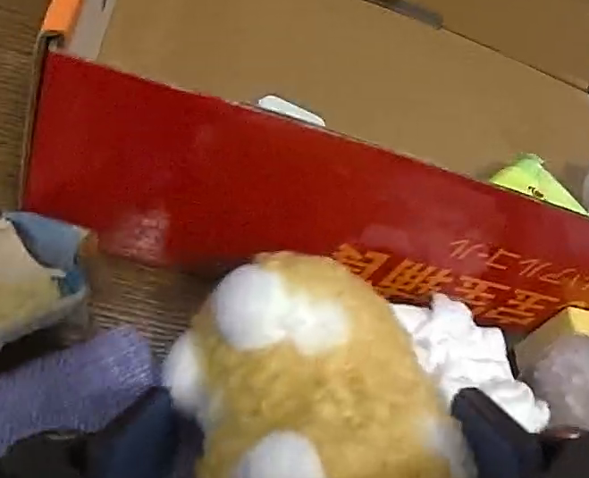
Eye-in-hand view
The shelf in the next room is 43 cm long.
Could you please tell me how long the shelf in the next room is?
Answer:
43 cm
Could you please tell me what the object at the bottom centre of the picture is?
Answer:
It is a fuzzy tan and white item that looks like a plush toy.
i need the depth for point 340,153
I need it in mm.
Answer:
160 millimeters
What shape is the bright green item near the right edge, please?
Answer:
The part that can be seen looks roughly triangular, with a pointed top.
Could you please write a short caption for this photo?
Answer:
Items gathered around an open box
